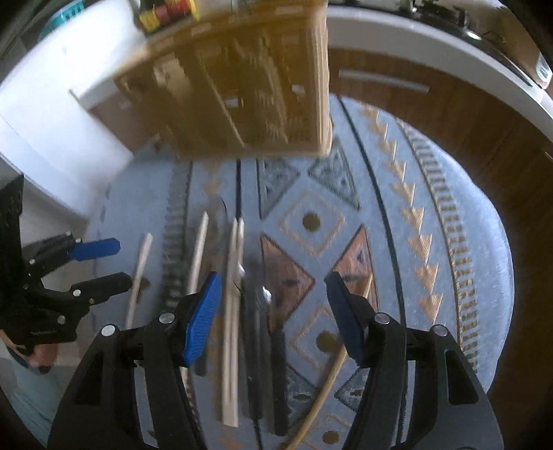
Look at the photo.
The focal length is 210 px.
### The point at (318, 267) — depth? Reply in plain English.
The z-distance from the camera to the point at (318, 267) is 0.169m.

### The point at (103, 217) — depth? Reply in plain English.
The z-distance from the camera to the point at (103, 217) is 0.245m.

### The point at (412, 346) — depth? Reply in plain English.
The z-distance from the camera to the point at (412, 346) is 0.060m.

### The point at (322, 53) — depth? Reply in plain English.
The z-distance from the camera to the point at (322, 53) is 0.100m.

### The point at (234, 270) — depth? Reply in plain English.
The z-distance from the camera to the point at (234, 270) is 0.178m.

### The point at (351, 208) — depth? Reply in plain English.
The z-distance from the camera to the point at (351, 208) is 0.180m.

